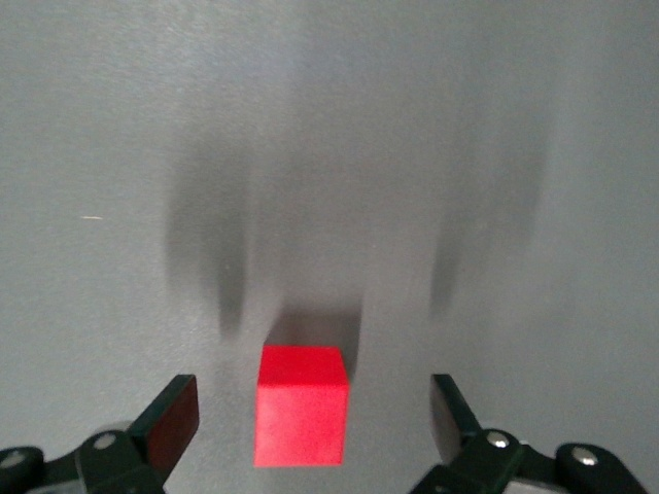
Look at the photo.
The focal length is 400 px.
Measured end to end, the red cube is approximately 4.9 cm.
